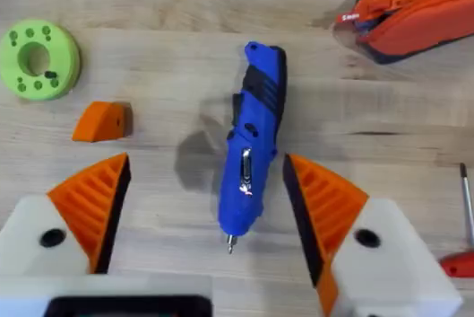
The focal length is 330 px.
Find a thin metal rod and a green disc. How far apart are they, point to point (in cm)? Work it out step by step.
Thin metal rod: at (473, 241), depth ≈ 36.9 cm
Green disc: at (35, 35), depth ≈ 35.9 cm
Difference in the image plane ≈ 53.9 cm
Depth difference = 36.9 - 35.9 = 1.0 cm
Straight-line distance = √(difference in the image plane² + depth difference²) = √(53.9² + 1.0²) = 53.9 cm
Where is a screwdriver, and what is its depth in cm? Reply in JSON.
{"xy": [465, 264], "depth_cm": 35.8}
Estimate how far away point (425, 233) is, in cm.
37.5
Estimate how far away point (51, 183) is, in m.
0.40
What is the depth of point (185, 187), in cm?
38.5
